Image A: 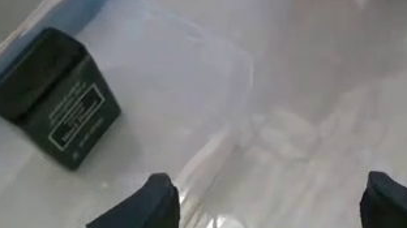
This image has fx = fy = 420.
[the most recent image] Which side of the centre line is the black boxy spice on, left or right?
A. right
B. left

B

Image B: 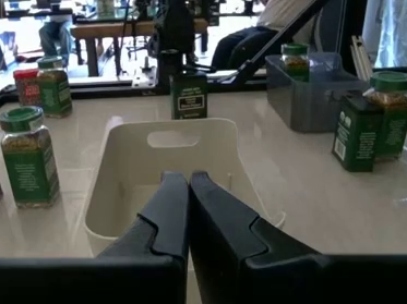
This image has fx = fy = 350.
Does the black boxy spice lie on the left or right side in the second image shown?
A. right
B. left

A

